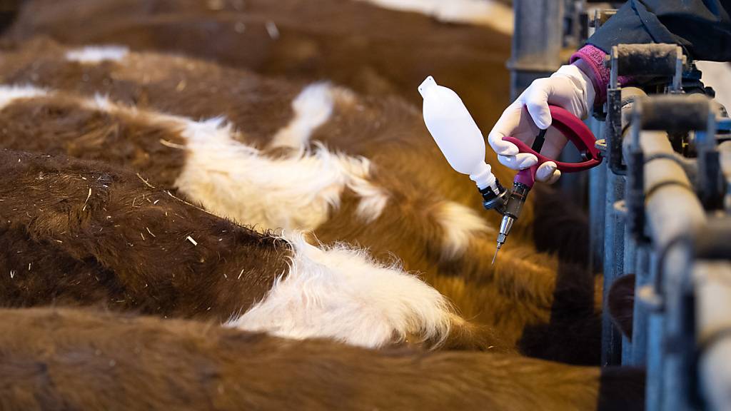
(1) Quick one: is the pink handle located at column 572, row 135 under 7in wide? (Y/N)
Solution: Y.
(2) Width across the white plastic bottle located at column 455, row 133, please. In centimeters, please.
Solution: About 4.7cm.
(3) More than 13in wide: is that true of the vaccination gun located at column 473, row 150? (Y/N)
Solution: N.
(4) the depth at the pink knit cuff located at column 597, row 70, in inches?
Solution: About 50.6in.
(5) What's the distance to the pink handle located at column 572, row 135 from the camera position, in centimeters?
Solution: About 126.8cm.
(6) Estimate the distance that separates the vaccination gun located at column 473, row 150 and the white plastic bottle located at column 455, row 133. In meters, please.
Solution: About 0.028m.
